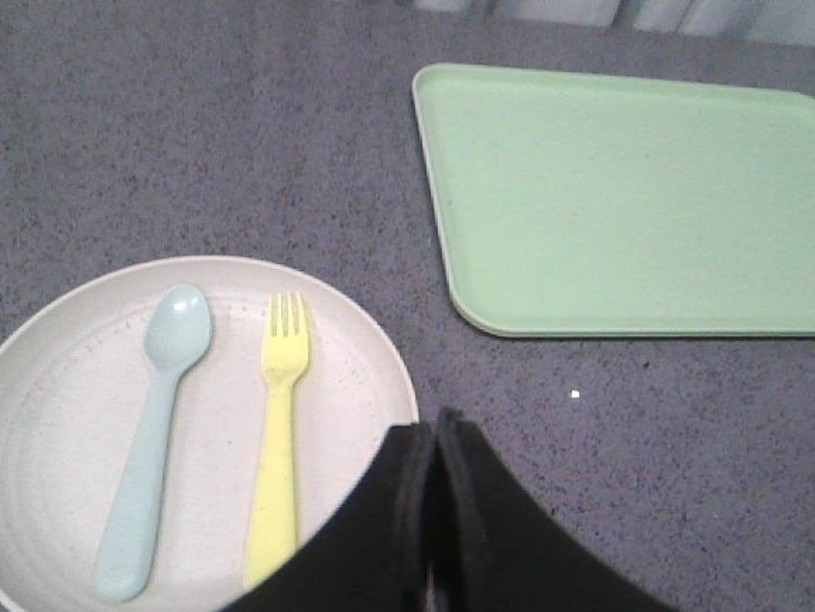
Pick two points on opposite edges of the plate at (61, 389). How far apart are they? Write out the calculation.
Physical size ≈ 14.8 cm
Edge pixels: (55, 302), (245, 532)
Size in the image = √((245 - 55)² + (532 - 302)²) = 298 px
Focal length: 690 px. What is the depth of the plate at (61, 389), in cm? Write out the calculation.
Depth = focal length · physical size / size in the image = 690 · 14.8 / 298 = 34.3 cm
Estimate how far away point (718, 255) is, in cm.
48.1
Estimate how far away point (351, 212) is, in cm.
45.1
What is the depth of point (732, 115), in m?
0.596
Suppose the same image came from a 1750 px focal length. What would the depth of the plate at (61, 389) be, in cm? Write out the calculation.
Depth = focal length · physical size / size in the image = 1750 · 14.8 / 298 = 86.9 cm
